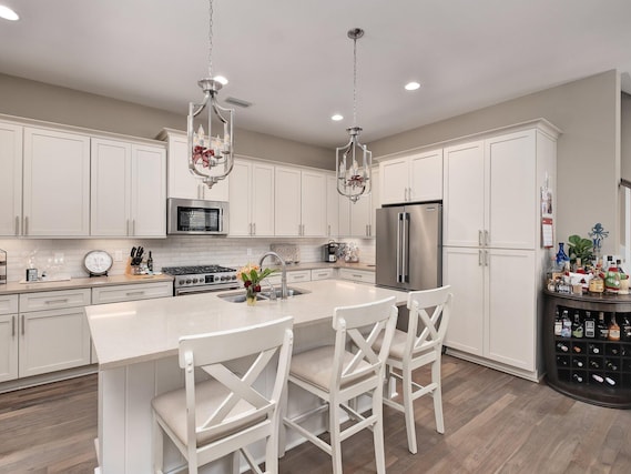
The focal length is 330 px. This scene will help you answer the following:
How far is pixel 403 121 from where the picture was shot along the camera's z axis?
4.56 metres

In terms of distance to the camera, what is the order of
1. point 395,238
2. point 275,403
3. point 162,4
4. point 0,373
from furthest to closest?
point 395,238
point 0,373
point 162,4
point 275,403

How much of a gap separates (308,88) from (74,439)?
11.7ft

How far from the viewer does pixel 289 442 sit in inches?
83.1

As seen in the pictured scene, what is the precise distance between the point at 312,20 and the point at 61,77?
255cm

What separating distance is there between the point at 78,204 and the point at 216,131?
77.1 inches

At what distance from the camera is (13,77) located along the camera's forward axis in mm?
3082

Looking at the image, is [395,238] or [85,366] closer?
[85,366]

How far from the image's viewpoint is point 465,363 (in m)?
3.64

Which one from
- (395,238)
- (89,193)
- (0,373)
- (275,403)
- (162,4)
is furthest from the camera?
(395,238)

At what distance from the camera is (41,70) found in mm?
2967

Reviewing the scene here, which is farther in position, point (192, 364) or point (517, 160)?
point (517, 160)

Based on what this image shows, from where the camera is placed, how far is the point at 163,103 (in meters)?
3.80

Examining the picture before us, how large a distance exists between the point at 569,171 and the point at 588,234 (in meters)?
0.65

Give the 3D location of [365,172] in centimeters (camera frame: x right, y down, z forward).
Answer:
(38, -49, 255)

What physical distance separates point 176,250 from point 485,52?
3811 millimetres

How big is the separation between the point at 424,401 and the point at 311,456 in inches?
46.7

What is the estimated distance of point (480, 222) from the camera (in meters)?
3.56

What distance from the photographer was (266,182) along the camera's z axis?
4668 millimetres

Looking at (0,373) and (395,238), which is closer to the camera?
(0,373)

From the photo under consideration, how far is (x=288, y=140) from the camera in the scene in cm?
535

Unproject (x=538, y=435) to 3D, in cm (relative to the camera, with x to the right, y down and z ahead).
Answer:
(152, 136, 234)

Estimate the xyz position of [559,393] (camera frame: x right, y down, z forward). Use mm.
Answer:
(2122, 1365, 2986)
